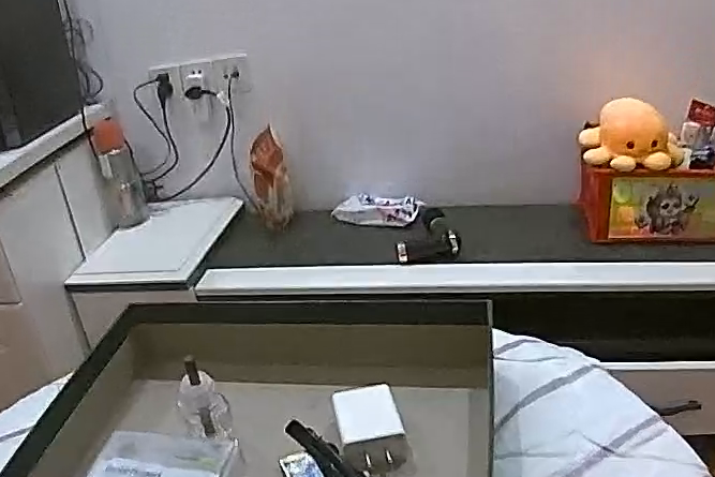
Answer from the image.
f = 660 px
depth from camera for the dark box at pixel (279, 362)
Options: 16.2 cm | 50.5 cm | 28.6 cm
50.5 cm
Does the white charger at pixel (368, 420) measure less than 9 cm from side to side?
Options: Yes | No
Yes
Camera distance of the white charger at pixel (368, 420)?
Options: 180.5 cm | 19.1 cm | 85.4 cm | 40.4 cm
40.4 cm
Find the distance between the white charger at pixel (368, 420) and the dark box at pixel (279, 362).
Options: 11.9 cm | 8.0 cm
11.9 cm
